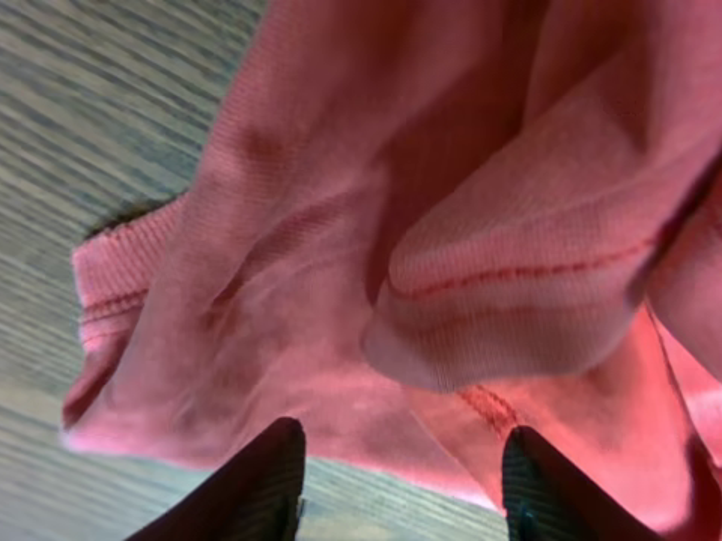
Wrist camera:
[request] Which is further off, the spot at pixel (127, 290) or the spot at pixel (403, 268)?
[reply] The spot at pixel (127, 290)
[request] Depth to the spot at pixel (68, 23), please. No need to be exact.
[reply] ~89 millimeters
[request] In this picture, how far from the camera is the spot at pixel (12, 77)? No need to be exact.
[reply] ~97 millimeters
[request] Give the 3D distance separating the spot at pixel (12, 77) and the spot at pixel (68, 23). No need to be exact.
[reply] ~17 millimeters
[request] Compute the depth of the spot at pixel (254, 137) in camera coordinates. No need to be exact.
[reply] ~89 millimeters
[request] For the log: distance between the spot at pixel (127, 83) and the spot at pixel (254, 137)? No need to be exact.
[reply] ~26 millimeters
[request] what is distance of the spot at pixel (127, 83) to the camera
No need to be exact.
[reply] ~93 millimeters
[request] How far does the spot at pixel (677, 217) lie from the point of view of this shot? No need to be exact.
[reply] ~78 millimeters
